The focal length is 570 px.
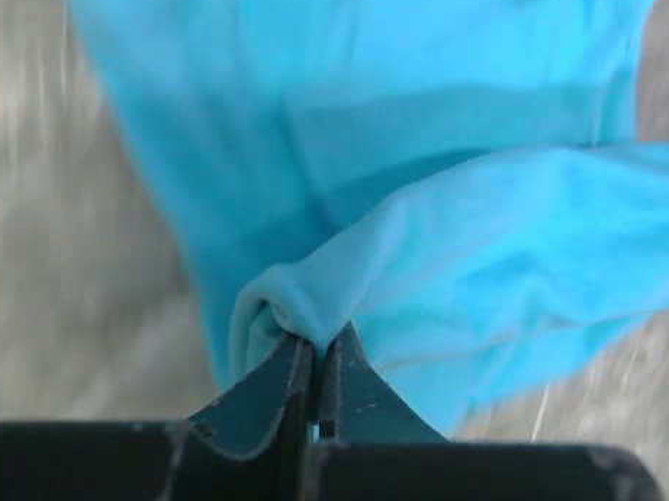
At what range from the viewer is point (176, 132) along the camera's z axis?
0.200 metres

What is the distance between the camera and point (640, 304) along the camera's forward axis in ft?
0.693

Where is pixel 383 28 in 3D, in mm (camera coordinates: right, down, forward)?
(20, -89, 229)

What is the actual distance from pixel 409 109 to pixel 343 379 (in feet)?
0.546

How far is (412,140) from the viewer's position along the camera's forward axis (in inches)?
9.48

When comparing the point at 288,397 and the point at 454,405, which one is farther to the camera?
the point at 454,405

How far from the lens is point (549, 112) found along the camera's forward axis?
0.900 feet

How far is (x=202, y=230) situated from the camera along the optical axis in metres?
0.208

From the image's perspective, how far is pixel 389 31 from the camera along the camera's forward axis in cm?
23.1

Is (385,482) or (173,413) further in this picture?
(173,413)

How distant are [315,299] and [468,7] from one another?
171 millimetres

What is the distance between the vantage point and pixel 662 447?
39.2 cm

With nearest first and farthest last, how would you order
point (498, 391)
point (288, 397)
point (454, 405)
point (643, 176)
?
1. point (288, 397)
2. point (643, 176)
3. point (454, 405)
4. point (498, 391)

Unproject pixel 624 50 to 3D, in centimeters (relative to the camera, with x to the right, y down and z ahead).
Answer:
(15.1, -10.4, 29.1)

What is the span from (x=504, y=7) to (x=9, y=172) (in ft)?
0.692

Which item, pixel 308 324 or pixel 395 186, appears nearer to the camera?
pixel 308 324

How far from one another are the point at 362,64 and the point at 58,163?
0.386ft

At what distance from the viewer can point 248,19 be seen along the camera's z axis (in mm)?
205

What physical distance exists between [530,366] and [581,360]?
4.2 cm

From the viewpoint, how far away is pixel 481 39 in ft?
0.824

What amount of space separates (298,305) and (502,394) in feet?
0.662

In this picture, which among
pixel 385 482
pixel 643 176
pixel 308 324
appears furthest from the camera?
pixel 643 176

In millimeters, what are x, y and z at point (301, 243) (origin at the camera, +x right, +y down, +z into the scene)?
(-13, -3, 221)
